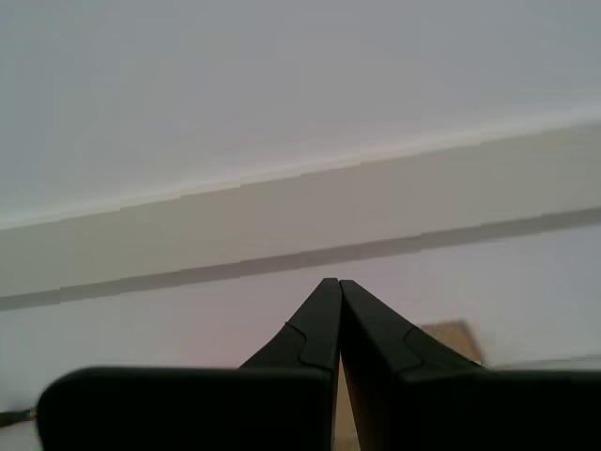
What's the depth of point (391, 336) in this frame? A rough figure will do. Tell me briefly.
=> Point (391, 336) sits about 3 inches away.
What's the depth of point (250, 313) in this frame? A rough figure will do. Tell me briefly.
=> Point (250, 313) sits about 20 inches away.
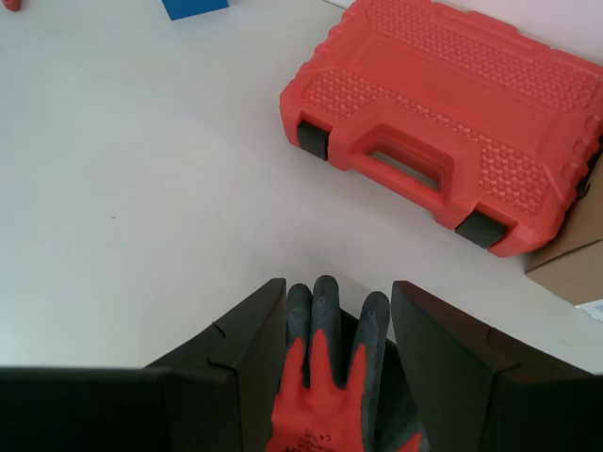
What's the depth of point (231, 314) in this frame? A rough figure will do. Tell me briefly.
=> Point (231, 314) sits about 3 inches away.
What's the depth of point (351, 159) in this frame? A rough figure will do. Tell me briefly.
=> Point (351, 159) sits about 14 inches away.
